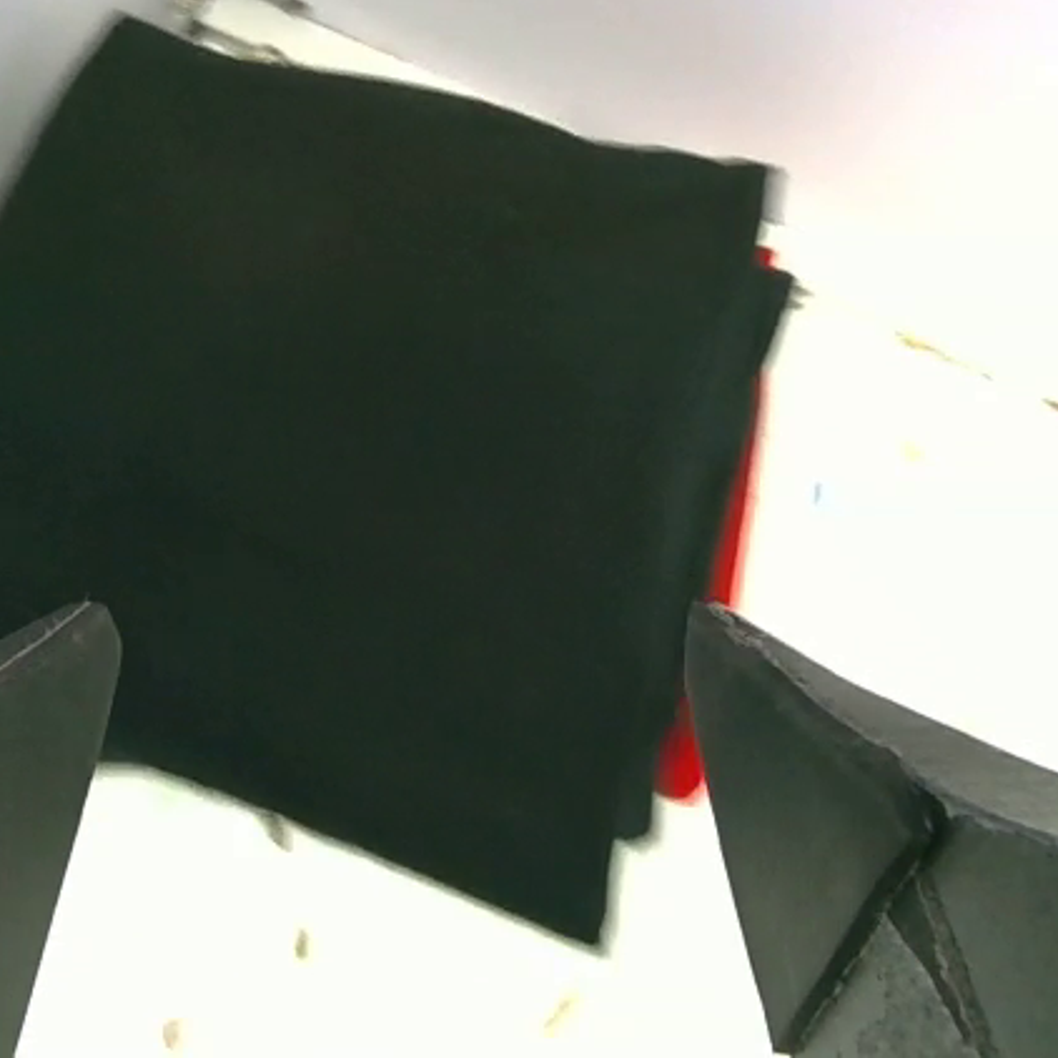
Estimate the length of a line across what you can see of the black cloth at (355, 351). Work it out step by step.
True span ≈ 23.0 cm
Opposite edges: (191, 776), (454, 98)
Span in pixels = √((454 − 191)² + (776 − 98)²) = 727 px
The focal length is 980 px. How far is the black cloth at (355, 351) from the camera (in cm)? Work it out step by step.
Distance from the camera = focal length × true span / span in pixels = 980 × 23.0 / 727 = 31.0 cm
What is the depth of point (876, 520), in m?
0.378
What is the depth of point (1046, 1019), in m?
0.062
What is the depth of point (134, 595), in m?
0.293
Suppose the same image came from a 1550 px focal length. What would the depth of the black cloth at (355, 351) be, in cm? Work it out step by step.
Distance from the camera = focal length × true span / span in pixels = 1550 × 23.0 / 727 = 49.0 cm
